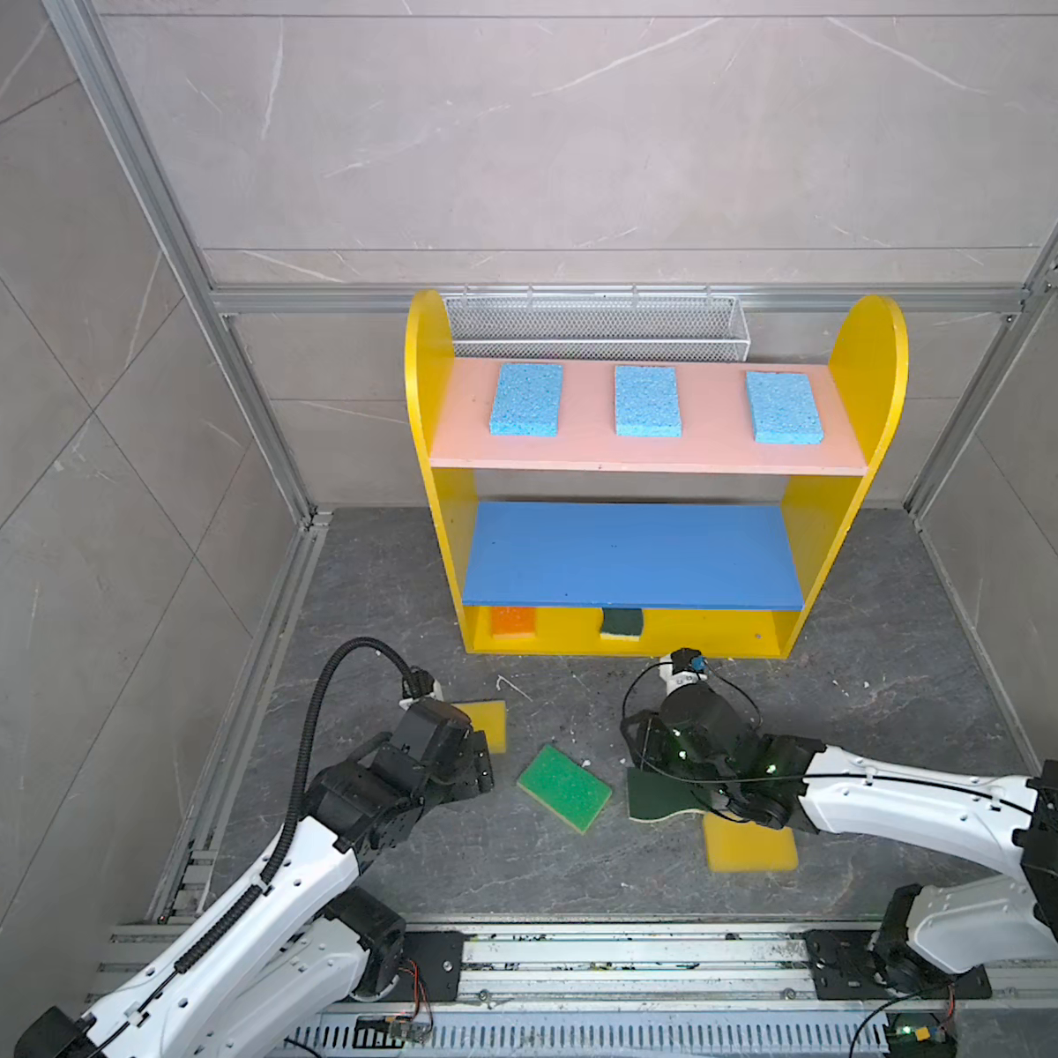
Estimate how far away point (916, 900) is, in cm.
66.1
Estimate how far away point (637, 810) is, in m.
0.854
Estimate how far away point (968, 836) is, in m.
0.479
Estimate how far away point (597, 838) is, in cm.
84.9
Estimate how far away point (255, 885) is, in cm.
48.0
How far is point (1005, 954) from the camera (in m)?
0.552
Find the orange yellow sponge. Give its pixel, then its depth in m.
(509, 621), 1.043 m
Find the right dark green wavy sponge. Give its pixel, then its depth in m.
(616, 620), 1.029 m
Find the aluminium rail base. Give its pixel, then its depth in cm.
(736, 988), 74.5 cm
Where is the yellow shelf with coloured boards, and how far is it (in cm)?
(708, 501), 126.5 cm
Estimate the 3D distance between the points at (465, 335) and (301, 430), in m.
0.352
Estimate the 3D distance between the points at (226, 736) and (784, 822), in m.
0.833
